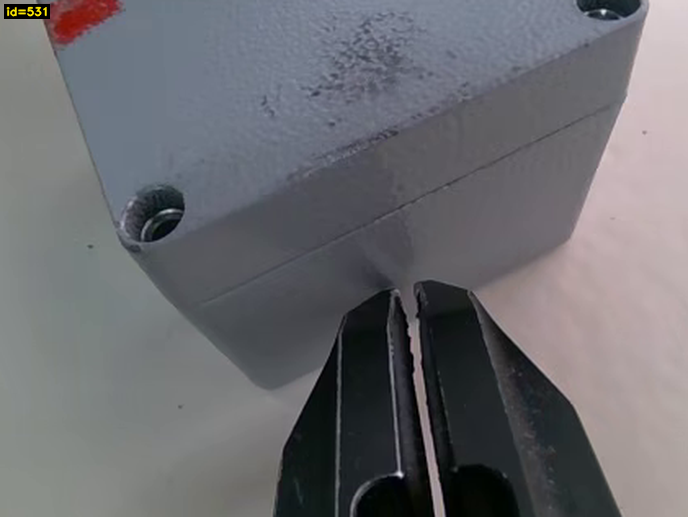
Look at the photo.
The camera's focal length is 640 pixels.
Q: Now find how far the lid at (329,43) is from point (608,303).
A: 6.8 centimetres
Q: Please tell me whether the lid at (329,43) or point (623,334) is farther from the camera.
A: Point (623,334)
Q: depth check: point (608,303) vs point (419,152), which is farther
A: Point (608,303)
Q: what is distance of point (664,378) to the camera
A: 10.5 centimetres
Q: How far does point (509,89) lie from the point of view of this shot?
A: 7.3 centimetres
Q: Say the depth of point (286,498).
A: 6.5 centimetres
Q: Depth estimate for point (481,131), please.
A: 7.7 centimetres
